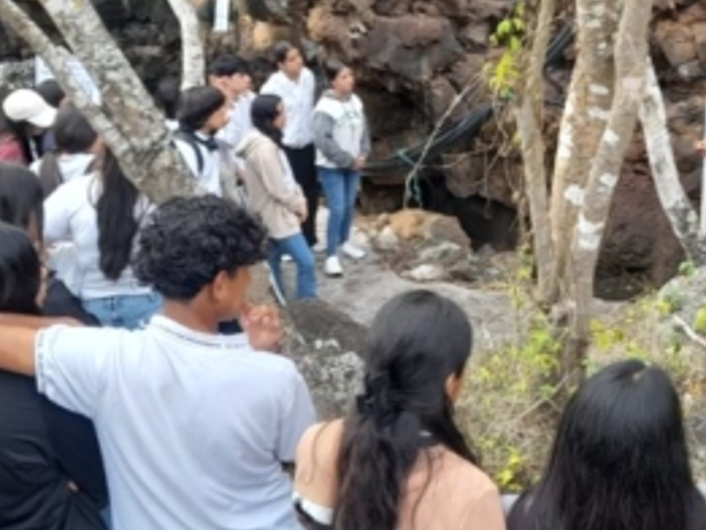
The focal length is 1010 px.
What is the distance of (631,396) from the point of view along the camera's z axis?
1.94m

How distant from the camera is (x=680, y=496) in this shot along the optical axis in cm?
199

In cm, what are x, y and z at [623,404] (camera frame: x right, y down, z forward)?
(53, 27, 194)

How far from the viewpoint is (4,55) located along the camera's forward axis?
52.4 ft

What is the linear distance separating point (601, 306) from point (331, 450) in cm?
650

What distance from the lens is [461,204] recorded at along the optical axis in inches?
493

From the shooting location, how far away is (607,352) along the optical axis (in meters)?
5.27

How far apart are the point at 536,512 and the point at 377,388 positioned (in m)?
0.43

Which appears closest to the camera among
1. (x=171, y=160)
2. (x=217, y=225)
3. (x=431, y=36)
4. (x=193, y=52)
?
(x=217, y=225)

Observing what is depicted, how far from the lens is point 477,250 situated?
12101 millimetres

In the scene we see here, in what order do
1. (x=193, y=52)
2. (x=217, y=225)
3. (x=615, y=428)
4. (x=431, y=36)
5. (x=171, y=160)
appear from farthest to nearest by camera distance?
(x=431, y=36), (x=193, y=52), (x=171, y=160), (x=217, y=225), (x=615, y=428)

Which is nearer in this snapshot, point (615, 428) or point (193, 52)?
point (615, 428)

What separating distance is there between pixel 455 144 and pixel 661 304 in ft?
19.3

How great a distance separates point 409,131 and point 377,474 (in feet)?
34.0

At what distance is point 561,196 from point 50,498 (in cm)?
248

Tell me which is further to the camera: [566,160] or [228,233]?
[566,160]

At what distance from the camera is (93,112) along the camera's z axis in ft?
14.1

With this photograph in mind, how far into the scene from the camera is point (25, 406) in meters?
2.62

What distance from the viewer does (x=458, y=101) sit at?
37.0 feet

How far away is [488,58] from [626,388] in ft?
30.9

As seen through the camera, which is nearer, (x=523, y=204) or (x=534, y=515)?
(x=534, y=515)

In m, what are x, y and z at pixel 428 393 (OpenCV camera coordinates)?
(0.16, 0.26, 2.12)

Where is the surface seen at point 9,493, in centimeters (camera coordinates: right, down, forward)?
(-79, 53, 263)
